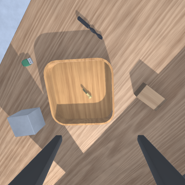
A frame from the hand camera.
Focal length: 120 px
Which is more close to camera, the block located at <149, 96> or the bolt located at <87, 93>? block
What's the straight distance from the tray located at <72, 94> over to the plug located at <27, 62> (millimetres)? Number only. 138
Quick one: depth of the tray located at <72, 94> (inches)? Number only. 13
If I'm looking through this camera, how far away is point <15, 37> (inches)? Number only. 13
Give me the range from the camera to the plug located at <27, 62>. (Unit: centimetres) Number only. 33
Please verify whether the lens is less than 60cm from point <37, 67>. yep
